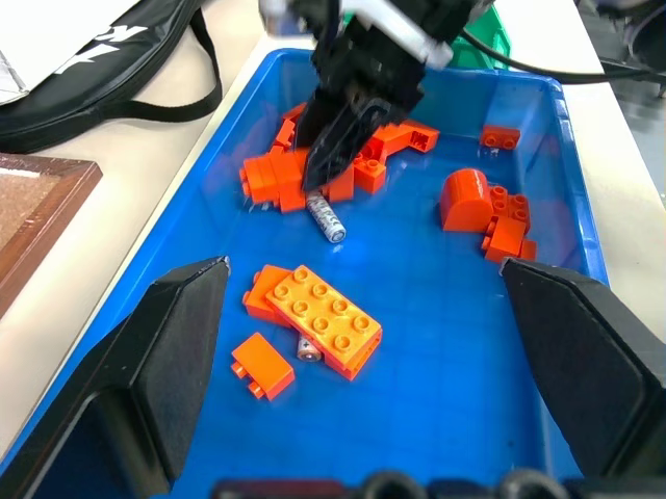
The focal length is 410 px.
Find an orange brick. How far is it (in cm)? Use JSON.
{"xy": [503, 241], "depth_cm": 25.6}
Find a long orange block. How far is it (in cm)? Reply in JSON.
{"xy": [338, 327], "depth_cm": 20.9}
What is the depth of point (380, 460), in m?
0.19
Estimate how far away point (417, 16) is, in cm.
20.2
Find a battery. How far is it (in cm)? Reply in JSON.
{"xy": [319, 208], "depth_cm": 27.5}
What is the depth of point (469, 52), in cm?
31.4
